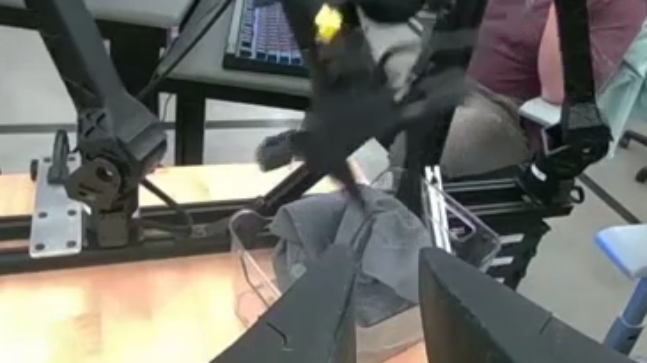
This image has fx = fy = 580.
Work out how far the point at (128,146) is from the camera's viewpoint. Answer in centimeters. 55.9 cm
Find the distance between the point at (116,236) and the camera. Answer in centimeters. 61.4 cm
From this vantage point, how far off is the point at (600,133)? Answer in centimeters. 76.6 cm
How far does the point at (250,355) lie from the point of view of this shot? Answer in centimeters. 6.6 cm
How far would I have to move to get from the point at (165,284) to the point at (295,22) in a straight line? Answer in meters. 0.320 m
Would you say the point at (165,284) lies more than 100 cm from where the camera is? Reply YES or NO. NO
